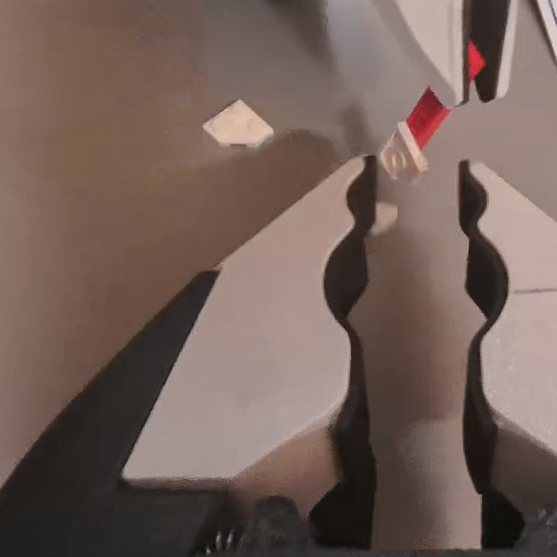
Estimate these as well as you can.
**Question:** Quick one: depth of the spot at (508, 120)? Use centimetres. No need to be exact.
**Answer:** 19 centimetres

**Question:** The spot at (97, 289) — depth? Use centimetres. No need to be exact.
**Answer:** 17 centimetres

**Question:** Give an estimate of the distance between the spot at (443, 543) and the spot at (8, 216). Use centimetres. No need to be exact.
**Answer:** 15 centimetres

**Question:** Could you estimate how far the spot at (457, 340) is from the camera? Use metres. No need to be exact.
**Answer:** 0.16 metres

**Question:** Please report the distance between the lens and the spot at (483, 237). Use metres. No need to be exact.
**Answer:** 0.10 metres

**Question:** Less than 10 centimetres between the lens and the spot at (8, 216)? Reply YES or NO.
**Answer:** NO

